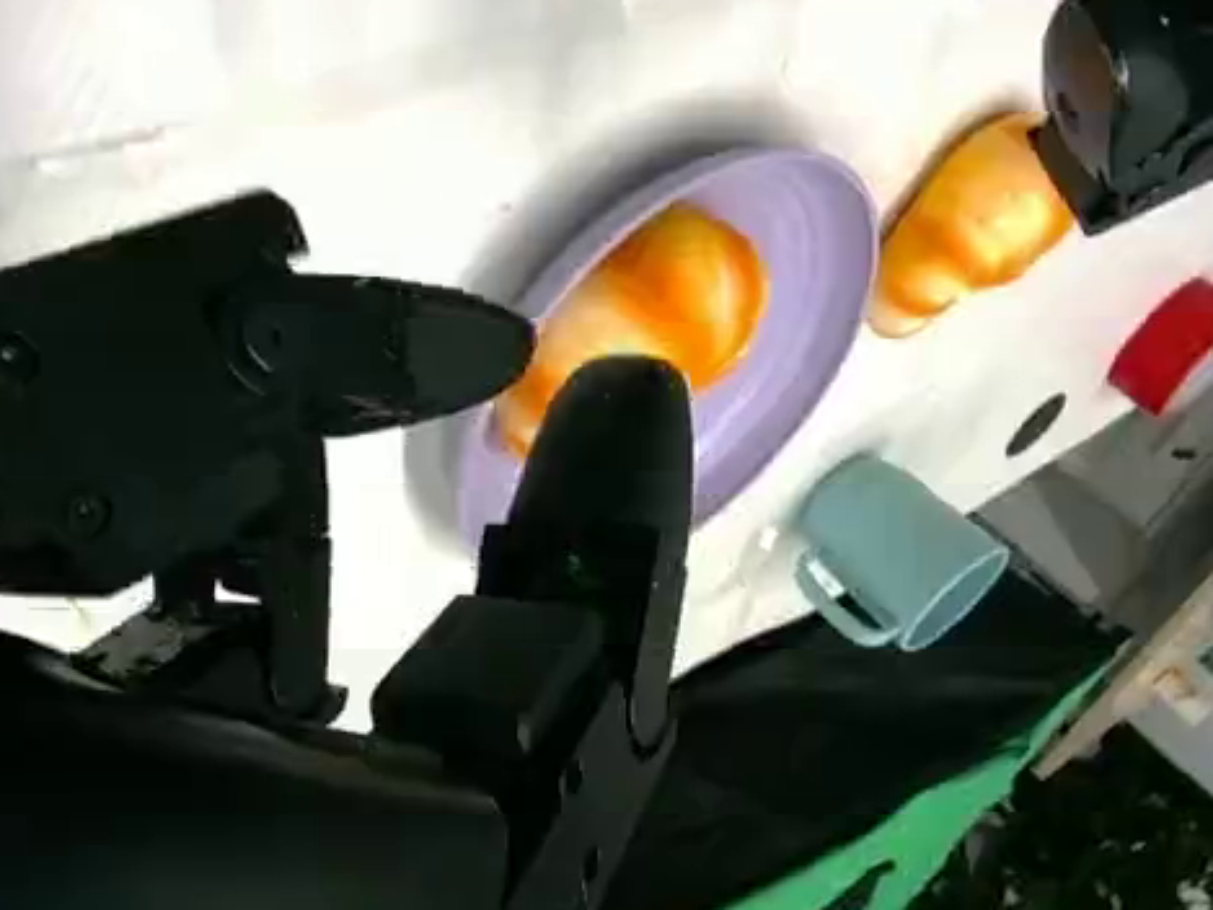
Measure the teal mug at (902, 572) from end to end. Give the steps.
Physical size ≈ 11.0 cm
Edge pixels: (809, 492), (959, 620)
Size in pixels = √((959 - 809)² + (620 - 492)²) = 197 px
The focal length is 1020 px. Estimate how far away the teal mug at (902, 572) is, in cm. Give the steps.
Distance from the camera = focal length · physical size / size in pixels = 1020 · 11.0 / 197 = 57.0 cm
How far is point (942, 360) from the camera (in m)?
0.549
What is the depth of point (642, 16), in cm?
27.9
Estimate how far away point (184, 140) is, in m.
0.229
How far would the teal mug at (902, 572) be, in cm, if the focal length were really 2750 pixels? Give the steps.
Distance from the camera = focal length · physical size / size in pixels = 2750 · 11.0 / 197 = 153.6 cm
